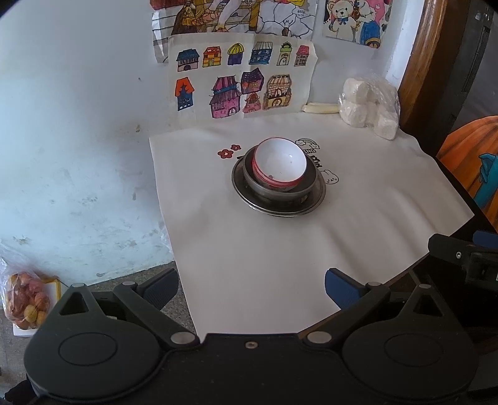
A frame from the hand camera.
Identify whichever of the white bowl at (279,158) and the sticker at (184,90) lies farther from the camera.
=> That's the sticker.
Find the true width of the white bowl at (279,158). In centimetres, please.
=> Somewhere near 8.9 cm.
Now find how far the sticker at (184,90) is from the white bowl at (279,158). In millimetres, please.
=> I'd say 274 mm.
